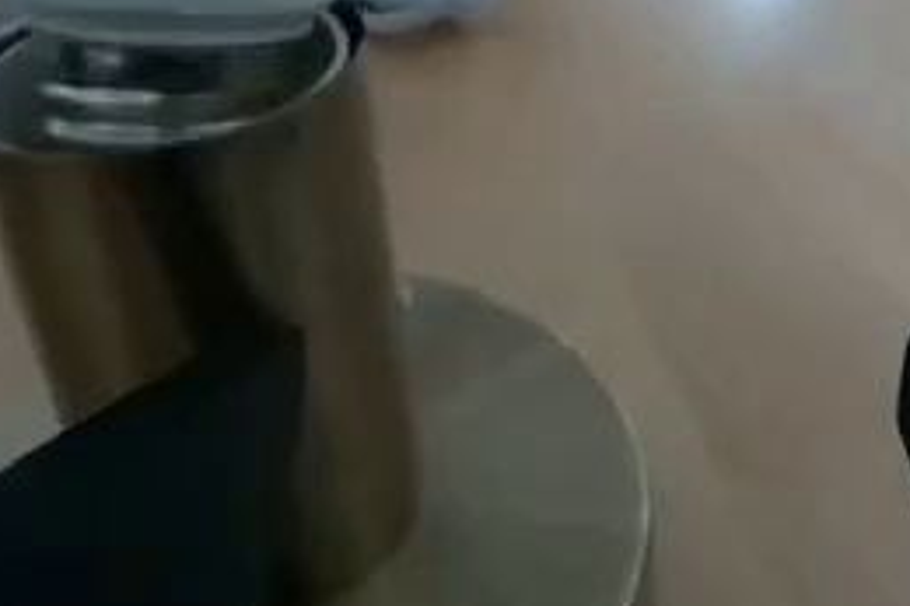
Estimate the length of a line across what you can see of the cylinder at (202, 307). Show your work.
Physical span ≈ 3.6 cm
Edges: (33, 332), (393, 279)
Span in the image = √((393 - 33)² + (332 - 279)²) = 364 px
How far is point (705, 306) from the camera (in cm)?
20.0
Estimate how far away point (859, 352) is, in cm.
18.6
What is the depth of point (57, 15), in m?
0.107
